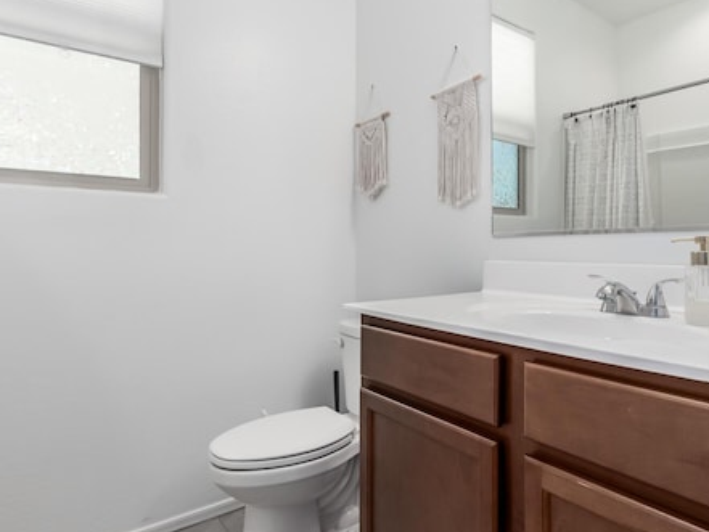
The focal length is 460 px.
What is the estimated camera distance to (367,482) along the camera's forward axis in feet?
3.89

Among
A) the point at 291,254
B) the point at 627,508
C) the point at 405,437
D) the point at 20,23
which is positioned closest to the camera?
the point at 627,508

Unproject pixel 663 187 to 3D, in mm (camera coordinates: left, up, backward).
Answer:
(-749, 190, -1032)

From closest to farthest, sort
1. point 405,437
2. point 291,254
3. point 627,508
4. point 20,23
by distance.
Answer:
point 627,508
point 405,437
point 20,23
point 291,254

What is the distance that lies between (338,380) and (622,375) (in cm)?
154

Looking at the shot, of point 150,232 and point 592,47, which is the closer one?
point 592,47

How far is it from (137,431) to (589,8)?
77.7 inches

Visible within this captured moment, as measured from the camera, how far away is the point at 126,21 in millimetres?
1685

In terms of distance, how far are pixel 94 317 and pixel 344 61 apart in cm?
145

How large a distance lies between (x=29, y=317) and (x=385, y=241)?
122 cm

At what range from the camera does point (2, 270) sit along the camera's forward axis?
1556 millimetres

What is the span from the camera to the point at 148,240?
175 cm

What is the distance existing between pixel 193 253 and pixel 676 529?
5.46ft

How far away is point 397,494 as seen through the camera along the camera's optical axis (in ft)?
3.50

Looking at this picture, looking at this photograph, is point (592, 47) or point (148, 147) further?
point (148, 147)

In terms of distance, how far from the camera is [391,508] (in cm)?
109

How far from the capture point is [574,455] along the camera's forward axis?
0.67 meters

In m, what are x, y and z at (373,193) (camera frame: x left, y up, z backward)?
(-0.09, 0.31, -1.99)

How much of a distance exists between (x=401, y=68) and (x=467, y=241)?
790 millimetres

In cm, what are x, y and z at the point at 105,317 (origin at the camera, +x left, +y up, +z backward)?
(82, -17, -169)

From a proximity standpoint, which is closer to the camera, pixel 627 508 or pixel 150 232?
pixel 627 508

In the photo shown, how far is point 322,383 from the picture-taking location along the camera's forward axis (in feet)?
6.90

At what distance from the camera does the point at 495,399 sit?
0.80 meters
